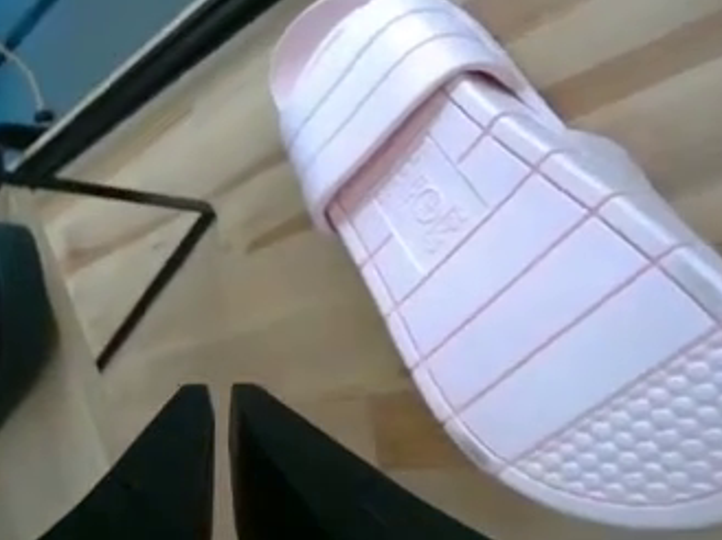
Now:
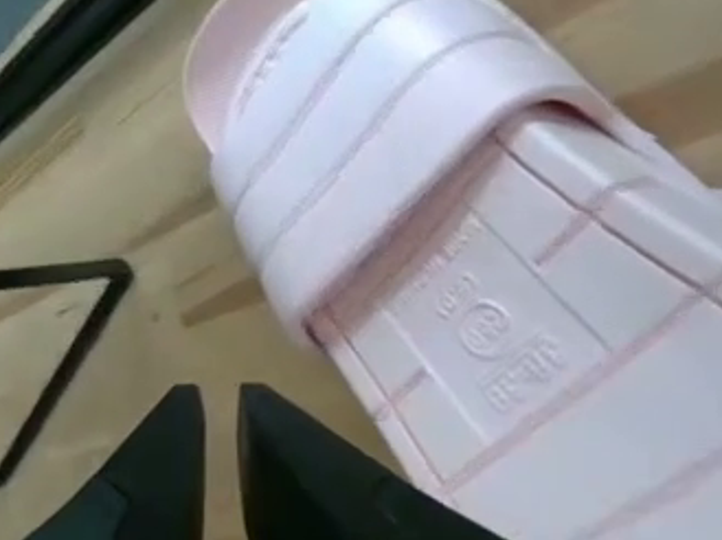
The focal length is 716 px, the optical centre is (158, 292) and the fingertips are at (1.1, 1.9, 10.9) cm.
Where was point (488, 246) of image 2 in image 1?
[434, 154]
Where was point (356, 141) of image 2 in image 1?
[365, 96]
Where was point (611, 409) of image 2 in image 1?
[485, 242]
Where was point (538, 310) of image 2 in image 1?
[456, 189]
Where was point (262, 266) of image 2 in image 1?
[304, 175]
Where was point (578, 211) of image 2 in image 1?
[481, 130]
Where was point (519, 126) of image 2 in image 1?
[457, 83]
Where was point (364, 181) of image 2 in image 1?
[367, 119]
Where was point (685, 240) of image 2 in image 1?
[529, 141]
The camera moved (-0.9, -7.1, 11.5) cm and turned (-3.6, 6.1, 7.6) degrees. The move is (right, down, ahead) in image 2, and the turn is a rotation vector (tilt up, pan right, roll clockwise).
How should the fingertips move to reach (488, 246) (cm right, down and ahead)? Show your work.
In image 1: (434, 154)
Lens distortion: small
Corrected for the turn = (434, 154) rotated by (3.6, -6.1, -7.6) degrees = (330, 82)
Disparity in y = 82 - 246 = -164 px
Pixels from centre = 82 - 292 = -210 px
Depth = (focal length · move down - pixels from centre · move ahead) / disparity = (716 · (-7.1) - (-210) · 11.5) / (-164) = (-5083.6 - (-2415)) / (-164) = -2668.6 / (-164) = 16.3 cm
Right of the camera = (x - centre x) · depth / focal length = (488 - 158) · 16.3 / 716 = 7.5 cm
Down from the camera = (y - centre y) · depth / focal length = (246 - 292) · 16.3 / 716 = -1.0 cm
From the fingertips = (right, down, depth) - fingertips = (7.5, -1.0, 16.3) - (1.1, 1.9, 10.9) = (6.4, -2.9, 5.4) cm
Between the fingers? no
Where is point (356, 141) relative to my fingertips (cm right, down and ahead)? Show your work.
In image 1: (365, 96)
Lens distortion: small
Corrected for the turn = (365, 96) rotated by (3.6, -6.1, -7.6) degrees = (258, 31)
Disparity in y = 31 - 141 = -110 px
Pixels from centre = 31 - 292 = -261 px
Depth = (focal length · move down - pixels from centre · move ahead) / disparity = (716 · (-7.1) - (-261) · 11.5) / (-110) = (-5083.6 - (-3001.5)) / (-110) = -2082.1 / (-110) = 18.9 cm
Right of the camera = (x - centre x) · depth / focal length = (356 - 158) · 18.9 / 716 = 5.2 cm
Down from the camera = (y - centre y) · depth / focal length = (141 - 292) · 18.9 / 716 = -4.0 cm
From the fingertips = (right, down, depth) - fingertips = (5.2, -4.0, 18.9) - (1.1, 1.9, 10.9) = (4.1, -5.9, 8.0) cm
Between the fingers? no
